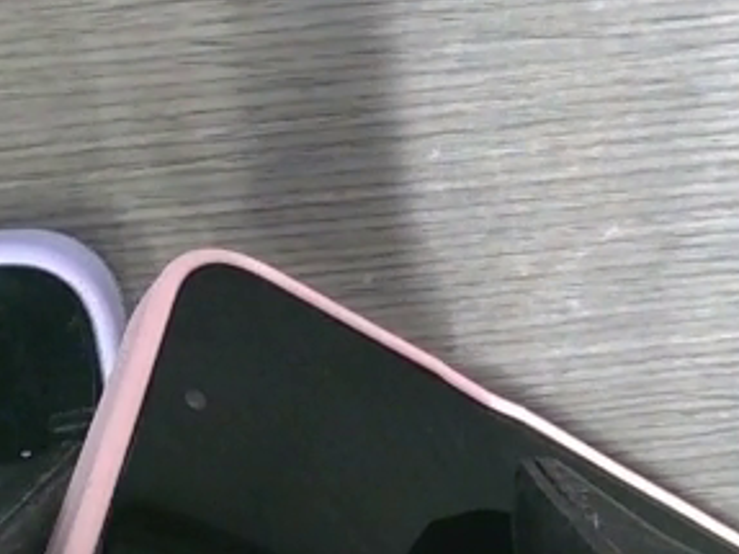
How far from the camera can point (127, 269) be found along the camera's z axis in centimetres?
16.3

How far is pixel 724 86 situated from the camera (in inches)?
6.40

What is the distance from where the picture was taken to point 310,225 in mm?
163

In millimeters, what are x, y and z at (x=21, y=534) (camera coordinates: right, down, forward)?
(-39, 29, 109)

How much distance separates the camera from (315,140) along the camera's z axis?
159mm

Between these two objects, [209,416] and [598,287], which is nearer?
[209,416]

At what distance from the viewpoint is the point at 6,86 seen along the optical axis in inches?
5.99

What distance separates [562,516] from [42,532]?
62mm

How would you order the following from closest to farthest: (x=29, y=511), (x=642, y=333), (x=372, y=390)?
1. (x=29, y=511)
2. (x=372, y=390)
3. (x=642, y=333)

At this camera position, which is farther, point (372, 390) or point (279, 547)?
point (372, 390)

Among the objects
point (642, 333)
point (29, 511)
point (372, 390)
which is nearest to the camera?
point (29, 511)

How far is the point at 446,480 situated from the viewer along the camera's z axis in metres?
0.151

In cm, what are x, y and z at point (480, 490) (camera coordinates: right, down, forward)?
(1.7, 3.3, 15.4)

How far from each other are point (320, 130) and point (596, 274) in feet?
0.170

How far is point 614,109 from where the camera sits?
0.162 m

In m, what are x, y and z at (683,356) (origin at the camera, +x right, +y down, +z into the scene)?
(0.054, 0.014, 0.177)

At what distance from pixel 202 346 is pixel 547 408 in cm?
6.9

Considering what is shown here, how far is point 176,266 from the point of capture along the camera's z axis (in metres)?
0.143

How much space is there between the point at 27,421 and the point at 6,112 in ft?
0.157

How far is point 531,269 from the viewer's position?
0.169 metres

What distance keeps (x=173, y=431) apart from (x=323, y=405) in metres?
0.027

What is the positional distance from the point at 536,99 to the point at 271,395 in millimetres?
63

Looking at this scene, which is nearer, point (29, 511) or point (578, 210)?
point (29, 511)
